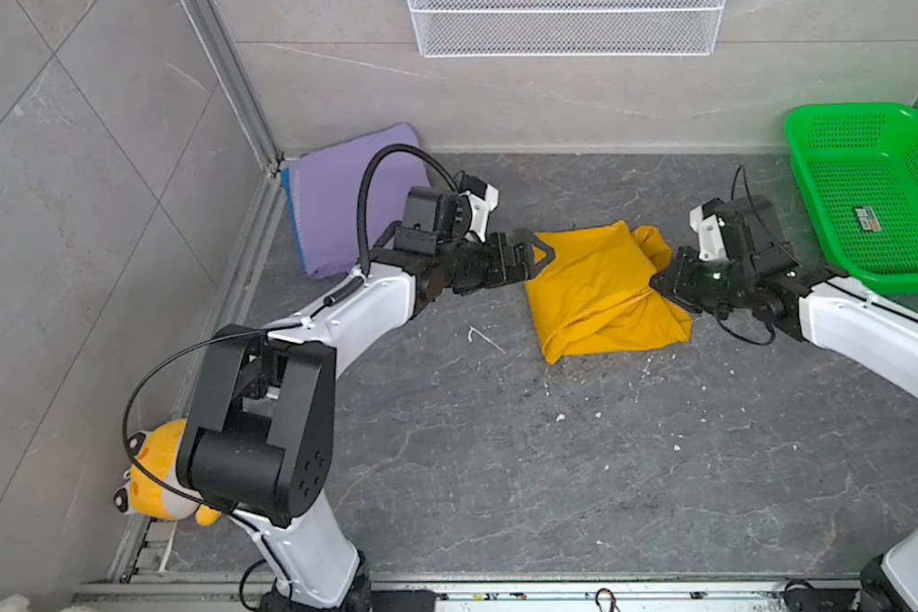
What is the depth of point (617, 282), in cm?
100.9
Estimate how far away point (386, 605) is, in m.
0.76
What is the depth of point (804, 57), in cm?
110.8
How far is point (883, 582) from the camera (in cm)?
66.1
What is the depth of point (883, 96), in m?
1.18
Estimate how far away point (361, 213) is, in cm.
71.4
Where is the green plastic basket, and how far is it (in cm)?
(893, 215), 114.1 cm
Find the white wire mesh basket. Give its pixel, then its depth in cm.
(460, 3), 90.0 cm
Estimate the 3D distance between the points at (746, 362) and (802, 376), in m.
0.08
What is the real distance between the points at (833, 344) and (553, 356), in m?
0.42
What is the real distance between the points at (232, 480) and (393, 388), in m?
0.47
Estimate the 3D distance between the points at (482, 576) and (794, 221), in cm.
73.7
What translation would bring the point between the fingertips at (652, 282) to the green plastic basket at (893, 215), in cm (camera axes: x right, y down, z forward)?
44.8, -9.1, 23.1
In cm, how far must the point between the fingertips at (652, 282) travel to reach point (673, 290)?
11.1
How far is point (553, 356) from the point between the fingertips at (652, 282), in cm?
17.8
